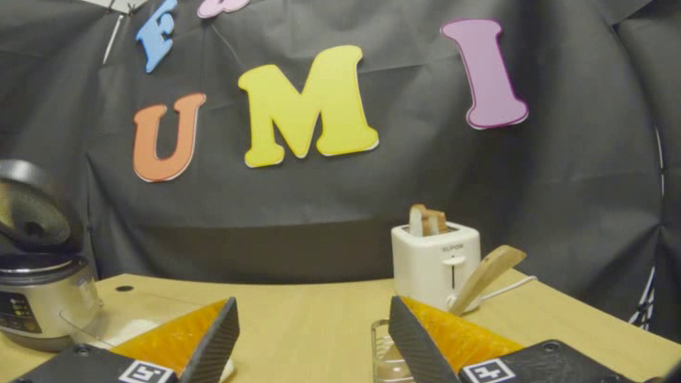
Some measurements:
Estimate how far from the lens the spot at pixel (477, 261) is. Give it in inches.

18.5 in

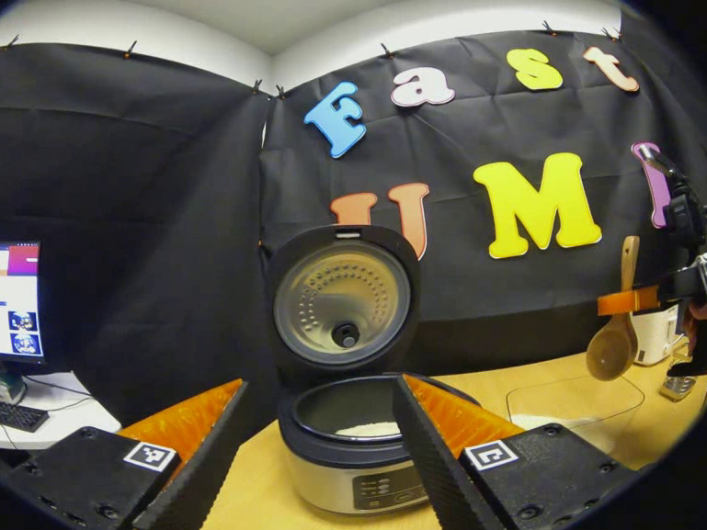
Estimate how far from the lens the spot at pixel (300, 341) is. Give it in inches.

16.0 in

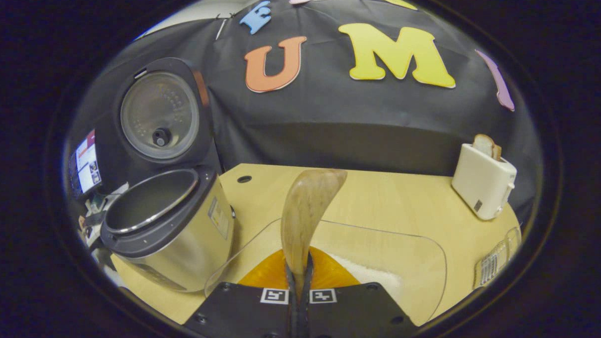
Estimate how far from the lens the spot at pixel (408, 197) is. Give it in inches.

14.4 in

